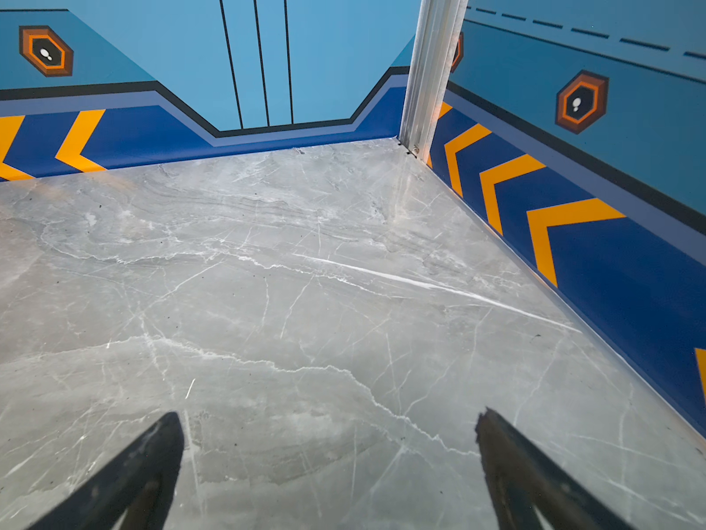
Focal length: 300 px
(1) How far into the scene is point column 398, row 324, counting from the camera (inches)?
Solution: Roughly 8.8 inches from the viewpoint.
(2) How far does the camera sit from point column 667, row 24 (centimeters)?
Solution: It's 21.6 centimeters away.
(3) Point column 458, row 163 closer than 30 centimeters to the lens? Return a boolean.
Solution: False
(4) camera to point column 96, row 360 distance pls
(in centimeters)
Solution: About 18.5 centimeters.
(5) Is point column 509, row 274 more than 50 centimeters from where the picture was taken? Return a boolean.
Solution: False
